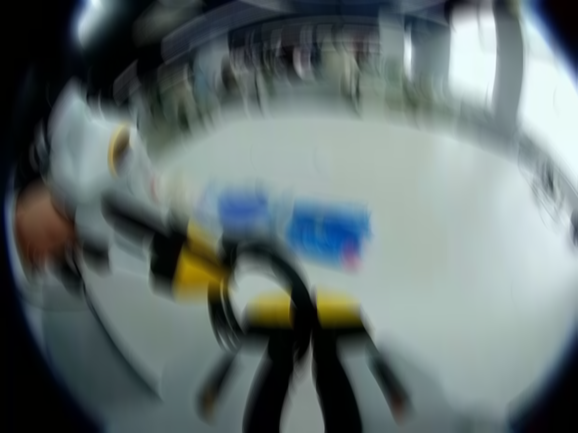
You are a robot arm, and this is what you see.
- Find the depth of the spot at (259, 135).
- Around 68.0 cm.
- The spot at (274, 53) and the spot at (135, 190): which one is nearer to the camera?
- The nearer one is the spot at (135, 190).
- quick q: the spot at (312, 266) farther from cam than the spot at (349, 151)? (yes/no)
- no
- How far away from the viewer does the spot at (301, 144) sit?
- 58.2 cm, roughly.
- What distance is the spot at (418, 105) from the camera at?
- 277.5 cm from the camera.
